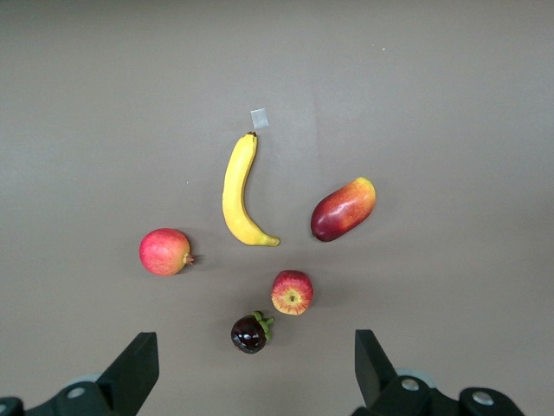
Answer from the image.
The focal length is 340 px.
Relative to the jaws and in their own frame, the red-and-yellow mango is 0.11 metres right, 0.03 metres up and 0.35 metres forward.
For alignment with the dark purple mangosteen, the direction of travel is left.
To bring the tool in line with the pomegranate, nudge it left.
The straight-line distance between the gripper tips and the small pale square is 0.45 metres.
